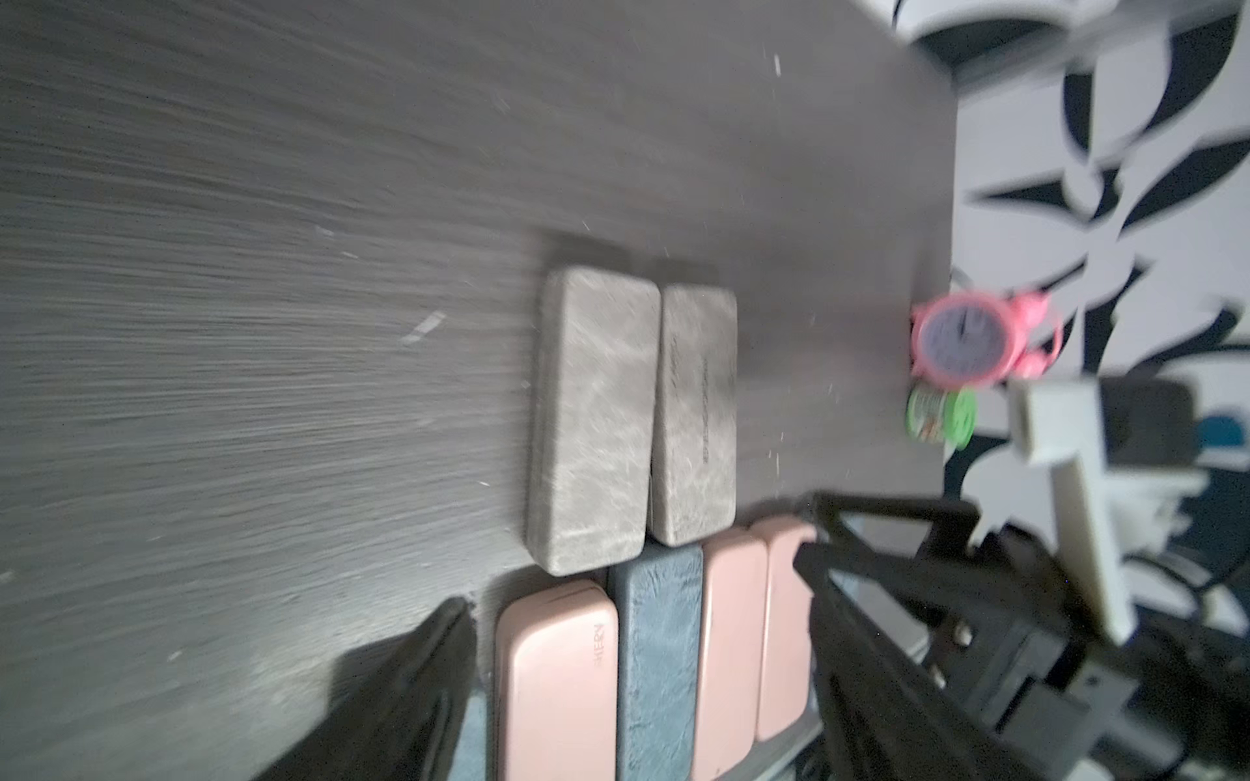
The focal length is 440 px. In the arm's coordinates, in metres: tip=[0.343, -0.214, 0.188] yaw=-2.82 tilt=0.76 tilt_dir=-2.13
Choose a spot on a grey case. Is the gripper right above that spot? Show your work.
Grey case: pixel (601, 307)
Going straight down, the gripper lands at: (445, 477)
Error right in the picture ≈ 0.073 m
Error up in the picture ≈ 0.085 m
Picture right, in the arm's axes = (cos(yaw), sin(yaw)) = (cos(-2.82), sin(-2.82)) = (-0.949, -0.316)
Picture up, in the arm's axes = (-sin(yaw), cos(yaw)) = (0.316, -0.949)
Move = error right × picture right + error up × picture up = 0.073 × (-0.949, -0.316) + 0.085 × (0.316, -0.949) = (-0.042, -0.104) m
Goal = tip + move = (0.343, -0.214) + (-0.042, -0.104) = (0.301, -0.318) m
Distance to move = √((-0.042)² + (-0.104)²) = 0.112 m
Lined up (within 0.02 m)? 0.112 ≥ 0.02, so no
